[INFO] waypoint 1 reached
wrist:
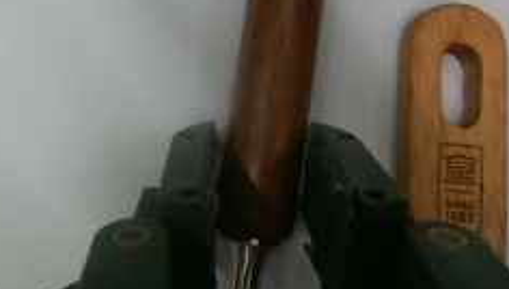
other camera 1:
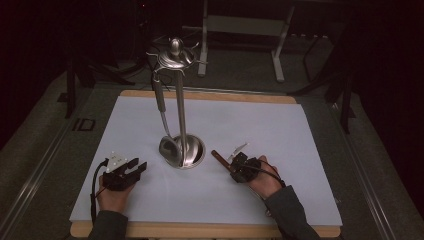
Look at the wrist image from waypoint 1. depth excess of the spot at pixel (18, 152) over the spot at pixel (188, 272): 3.1 centimetres.
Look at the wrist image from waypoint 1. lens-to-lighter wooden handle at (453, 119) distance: 12.0 centimetres.
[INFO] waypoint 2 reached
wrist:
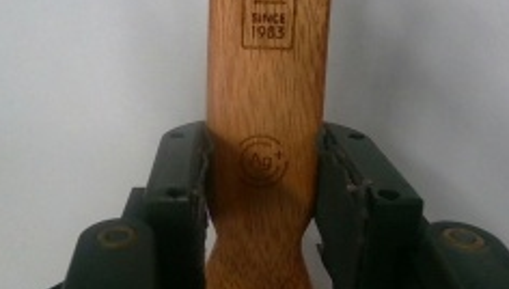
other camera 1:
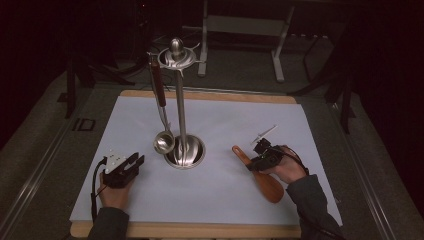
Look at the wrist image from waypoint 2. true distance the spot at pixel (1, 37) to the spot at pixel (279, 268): 13.0 centimetres.
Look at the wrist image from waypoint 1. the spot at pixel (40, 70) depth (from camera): 10.7 centimetres.
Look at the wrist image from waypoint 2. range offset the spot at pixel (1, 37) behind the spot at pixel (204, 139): 6.5 centimetres.
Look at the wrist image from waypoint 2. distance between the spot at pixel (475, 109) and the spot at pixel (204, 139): 9.6 centimetres.
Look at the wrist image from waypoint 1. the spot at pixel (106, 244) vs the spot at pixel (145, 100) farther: The spot at pixel (145, 100).
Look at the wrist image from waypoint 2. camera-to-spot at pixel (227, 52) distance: 9.1 centimetres.
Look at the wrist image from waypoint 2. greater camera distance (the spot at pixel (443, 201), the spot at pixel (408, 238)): The spot at pixel (443, 201).
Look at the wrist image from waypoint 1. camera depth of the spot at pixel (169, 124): 11.1 centimetres.
